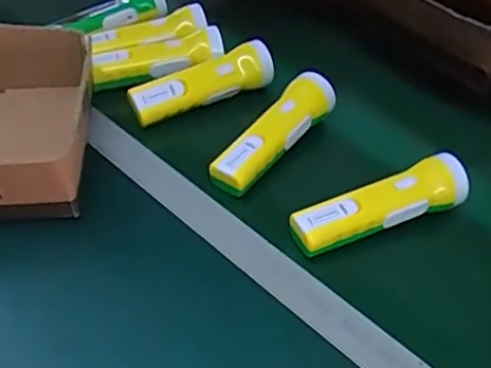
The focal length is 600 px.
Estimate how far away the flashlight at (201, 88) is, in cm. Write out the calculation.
Edge pixels: (132, 106), (273, 58)
Physical span ≈ 17.0 cm
Span in the image = √((273 − 132)² + (106 − 58)²) = 149 px
Depth = focal length × physical span / span in the image = 600 × 17.0 / 149 = 68.5 cm
